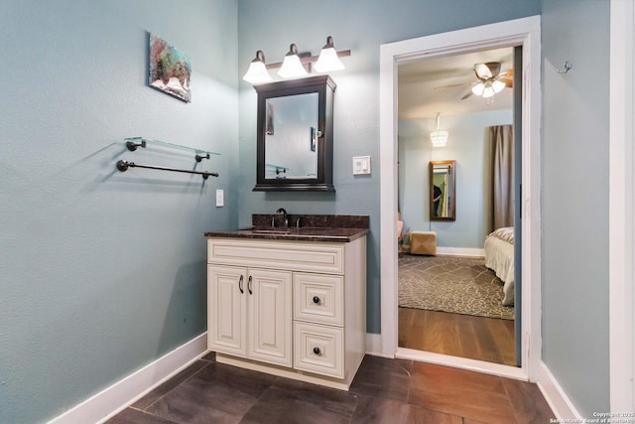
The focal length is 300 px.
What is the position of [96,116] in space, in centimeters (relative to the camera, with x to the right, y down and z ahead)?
(-102, -44, 136)

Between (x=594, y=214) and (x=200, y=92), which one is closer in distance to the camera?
(x=594, y=214)

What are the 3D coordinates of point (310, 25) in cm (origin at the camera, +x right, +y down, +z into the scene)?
(-5, -134, 212)

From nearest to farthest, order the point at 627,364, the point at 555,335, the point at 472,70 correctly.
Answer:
the point at 627,364 < the point at 555,335 < the point at 472,70

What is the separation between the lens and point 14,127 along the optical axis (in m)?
1.09

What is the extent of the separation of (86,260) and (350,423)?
1.41 meters

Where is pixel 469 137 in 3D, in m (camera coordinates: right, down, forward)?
(2.85, -1.39, 5.53)

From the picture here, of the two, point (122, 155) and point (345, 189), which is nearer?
point (122, 155)

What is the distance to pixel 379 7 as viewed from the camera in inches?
77.0

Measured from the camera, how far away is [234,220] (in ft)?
7.67

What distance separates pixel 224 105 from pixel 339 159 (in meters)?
0.96

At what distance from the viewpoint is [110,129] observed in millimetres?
1425

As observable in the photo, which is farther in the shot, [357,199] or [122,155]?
[357,199]

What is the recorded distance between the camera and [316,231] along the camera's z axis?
5.91 ft

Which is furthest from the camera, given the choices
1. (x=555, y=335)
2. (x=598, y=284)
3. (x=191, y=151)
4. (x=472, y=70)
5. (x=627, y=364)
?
(x=472, y=70)

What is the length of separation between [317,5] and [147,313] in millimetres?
2283

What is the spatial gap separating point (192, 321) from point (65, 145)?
4.09ft

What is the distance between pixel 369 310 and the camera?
2.01 meters

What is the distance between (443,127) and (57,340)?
6053 millimetres

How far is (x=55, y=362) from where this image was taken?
1.21 metres

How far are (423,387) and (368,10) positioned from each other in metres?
2.36

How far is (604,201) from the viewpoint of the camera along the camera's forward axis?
3.36 ft

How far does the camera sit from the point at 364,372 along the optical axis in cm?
177
